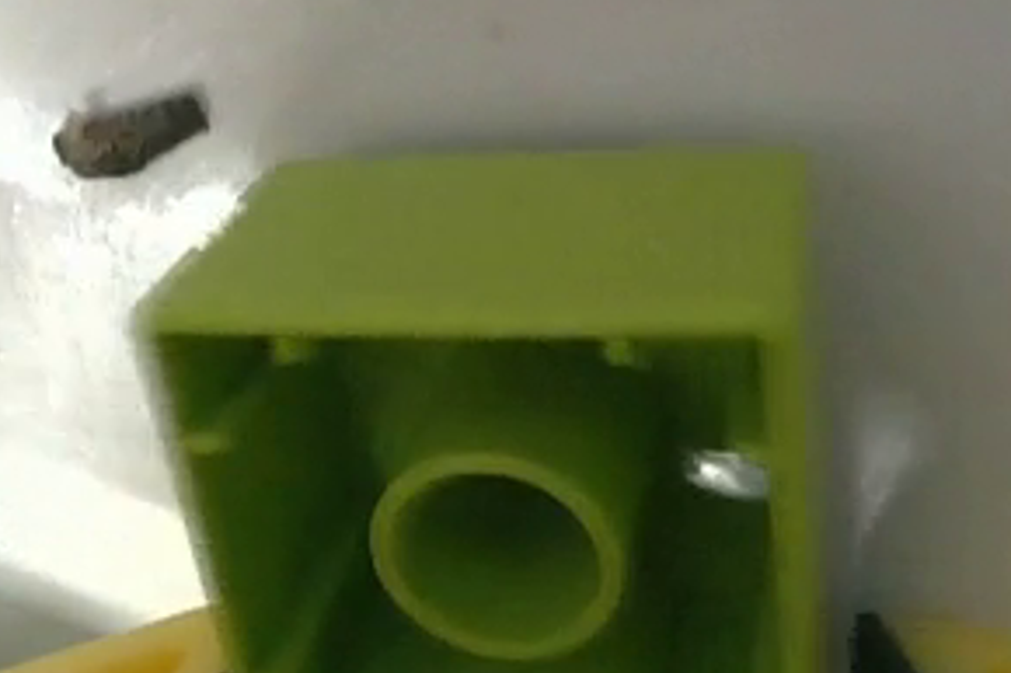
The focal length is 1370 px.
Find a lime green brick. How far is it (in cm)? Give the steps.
Position in the image: (524, 653)
Edges: (223, 593), (819, 582)
Size in pixels = √((819 - 223)² + (593 - 582)²) = 596 px
Physical size ≈ 3.1 cm
Depth = focal length × physical size / size in pixels = 1370 × 3.1 / 596 = 7.1 cm
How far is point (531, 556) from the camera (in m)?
0.076
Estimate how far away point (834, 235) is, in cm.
8.3
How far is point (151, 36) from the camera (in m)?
0.086
